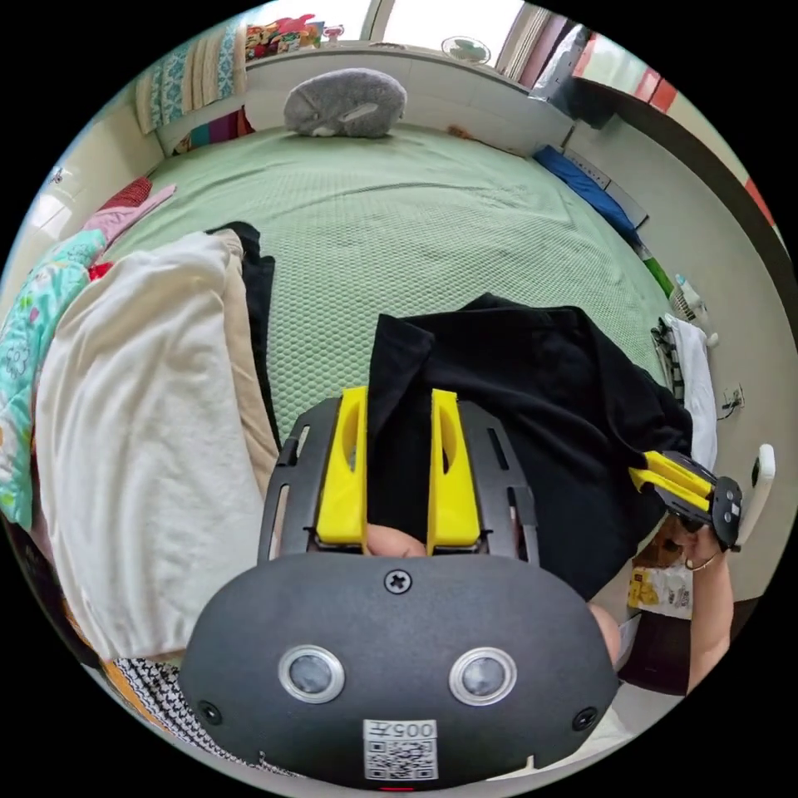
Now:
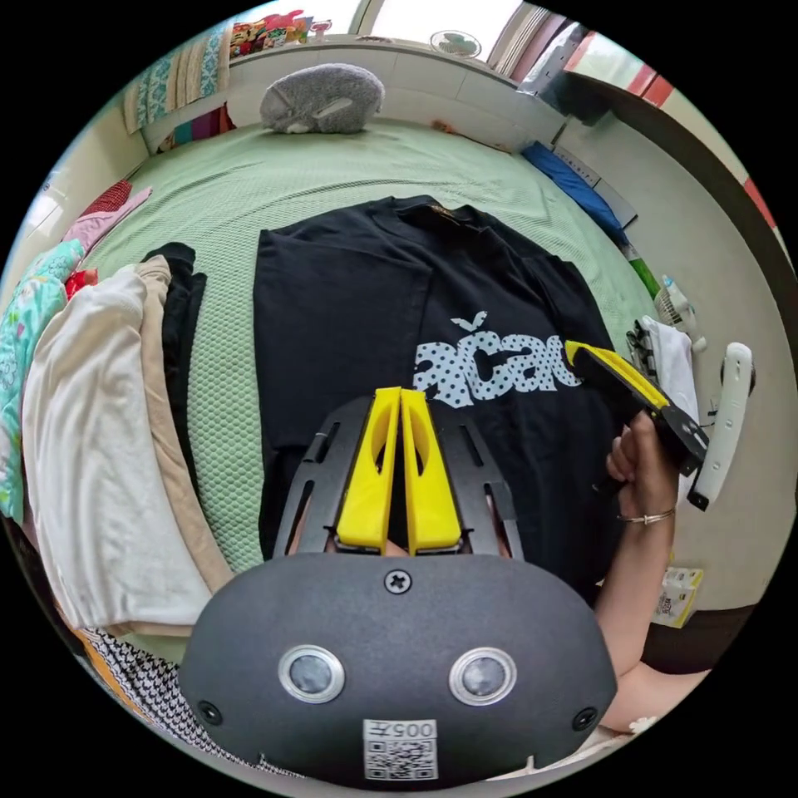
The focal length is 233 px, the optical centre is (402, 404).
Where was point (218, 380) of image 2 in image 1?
[288, 367]
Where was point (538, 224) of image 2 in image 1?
[566, 228]
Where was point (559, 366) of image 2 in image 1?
hidden
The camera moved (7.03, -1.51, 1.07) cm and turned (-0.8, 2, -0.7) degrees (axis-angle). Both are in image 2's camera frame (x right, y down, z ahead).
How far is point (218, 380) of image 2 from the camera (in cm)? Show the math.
In image 1: (288, 367)
Lens distortion: too large to triangulate
Depth by eye ≈ 19.2 cm
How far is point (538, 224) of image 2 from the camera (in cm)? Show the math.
In image 1: (566, 228)
Lens distortion: too large to triangulate
Depth by eye ≈ 42.2 cm
